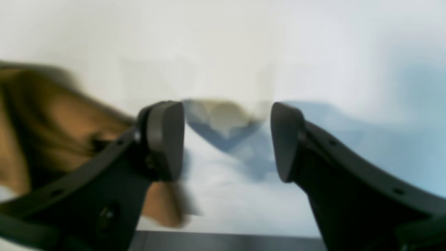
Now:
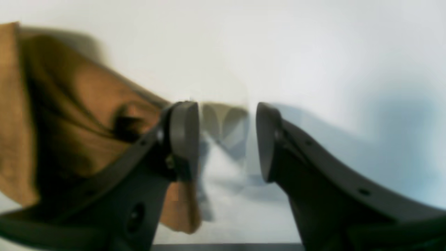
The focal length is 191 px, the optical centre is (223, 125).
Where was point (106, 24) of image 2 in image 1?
[75, 58]
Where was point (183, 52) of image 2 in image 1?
[149, 80]
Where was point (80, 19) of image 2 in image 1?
[50, 55]
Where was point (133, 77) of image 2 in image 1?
[108, 102]
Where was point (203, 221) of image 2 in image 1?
[194, 214]
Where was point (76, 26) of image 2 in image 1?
[48, 61]
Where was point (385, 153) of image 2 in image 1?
hidden
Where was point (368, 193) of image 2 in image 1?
on the gripper
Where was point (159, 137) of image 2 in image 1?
on the gripper
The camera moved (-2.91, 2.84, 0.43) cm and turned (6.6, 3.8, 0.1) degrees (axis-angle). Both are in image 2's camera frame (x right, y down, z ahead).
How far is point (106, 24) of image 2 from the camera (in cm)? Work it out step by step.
In image 1: (75, 58)
Lens distortion: small
With the camera's turn undone = (75, 58) rotated by (-6.6, -3.8, -0.1) degrees = (59, 79)
Parallax in y = 79 - 24 = 55 px
Pixels from centre = 79 - 125 = -46 px
Depth = (focal length × move down - pixels from centre × move ahead) / parallax = (191 × 2.84 - (-46) × 0.43) / 55 = (542.44 - (-19.78)) / 55 = 562.22 / 55 = 10.2 cm
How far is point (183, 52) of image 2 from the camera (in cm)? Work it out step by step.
In image 1: (149, 80)
Lens distortion: small
With the camera's turn undone = (149, 80) rotated by (-6.6, -3.8, -0.1) degrees = (136, 102)
Parallax in y = 102 - 52 = 50 px
Pixels from centre = 102 - 125 = -23 px
Depth = (focal length × move down - pixels from centre × move ahead) / parallax = (191 × 2.84 - (-23) × 0.43) / 50 = (542.44 - (-9.89)) / 50 = 552.33 / 50 = 11.0 cm
